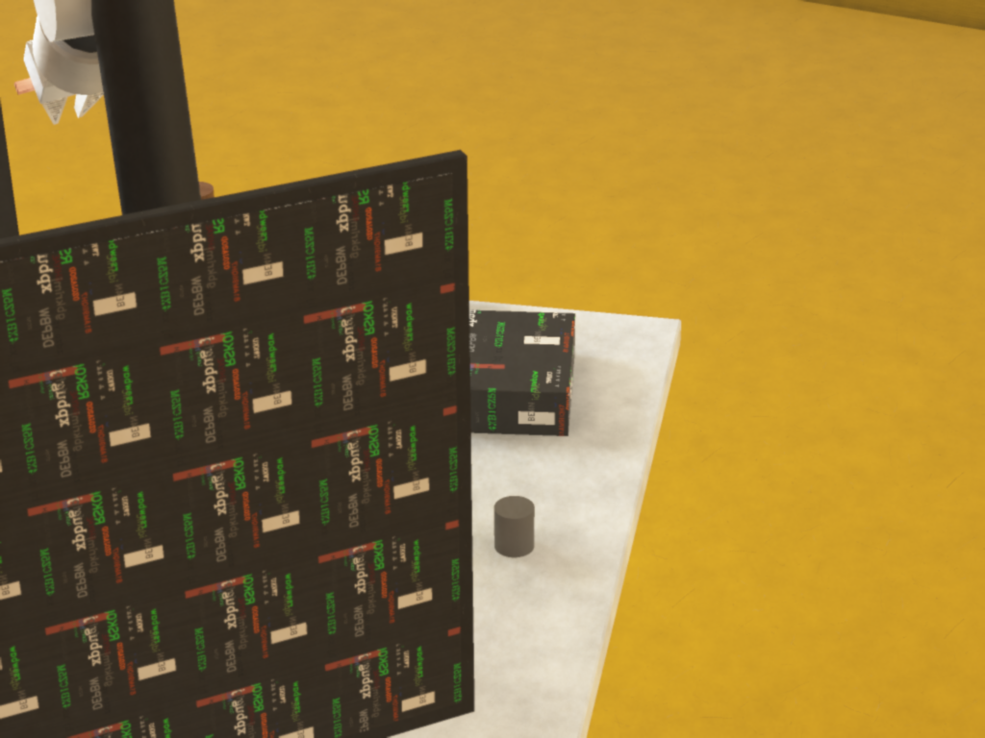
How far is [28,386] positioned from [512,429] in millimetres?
808

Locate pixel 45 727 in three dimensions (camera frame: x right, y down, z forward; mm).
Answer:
(-250, 201, 1153)

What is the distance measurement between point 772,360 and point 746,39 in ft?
4.372

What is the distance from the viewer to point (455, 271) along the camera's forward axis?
112.2 centimetres

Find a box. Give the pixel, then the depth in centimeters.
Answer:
(521,372), 182.0 centimeters

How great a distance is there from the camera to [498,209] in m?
3.681

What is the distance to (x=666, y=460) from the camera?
298.0 centimetres

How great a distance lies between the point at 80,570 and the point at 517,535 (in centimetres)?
58.9

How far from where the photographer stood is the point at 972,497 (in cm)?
289.6

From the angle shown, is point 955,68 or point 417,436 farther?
point 955,68

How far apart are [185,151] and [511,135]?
8.248 ft

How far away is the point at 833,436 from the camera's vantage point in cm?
303.2

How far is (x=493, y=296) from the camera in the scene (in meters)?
3.404

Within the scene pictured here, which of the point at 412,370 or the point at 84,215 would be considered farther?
the point at 84,215

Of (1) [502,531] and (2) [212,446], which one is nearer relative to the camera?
(2) [212,446]

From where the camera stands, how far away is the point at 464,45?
4.342 m

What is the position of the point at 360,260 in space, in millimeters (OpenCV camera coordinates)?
(-70, -57, 1093)

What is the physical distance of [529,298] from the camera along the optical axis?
339.8 cm
